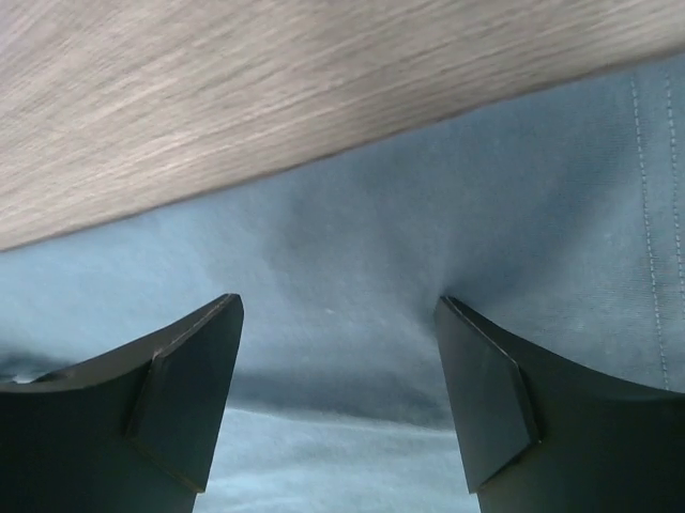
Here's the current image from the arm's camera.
> How far would the fingers have to move in a straight line to touch the cloth at (533,207)?
~3 inches
